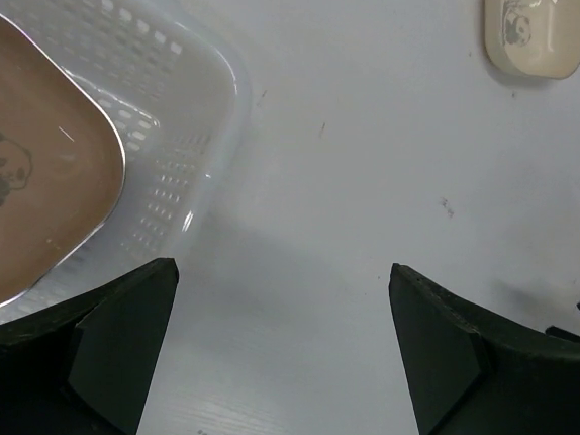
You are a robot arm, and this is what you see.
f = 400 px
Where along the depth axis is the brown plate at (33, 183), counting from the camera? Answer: 23.0 cm
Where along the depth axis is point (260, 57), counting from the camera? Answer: 34.8 cm
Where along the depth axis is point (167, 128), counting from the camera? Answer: 31.6 cm
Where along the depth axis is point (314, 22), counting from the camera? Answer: 36.7 cm
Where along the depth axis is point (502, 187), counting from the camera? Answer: 47.1 cm
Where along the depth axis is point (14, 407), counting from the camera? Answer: 6.7 cm
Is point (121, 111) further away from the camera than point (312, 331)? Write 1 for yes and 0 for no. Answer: 0
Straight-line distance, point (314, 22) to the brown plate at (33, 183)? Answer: 27.0 cm
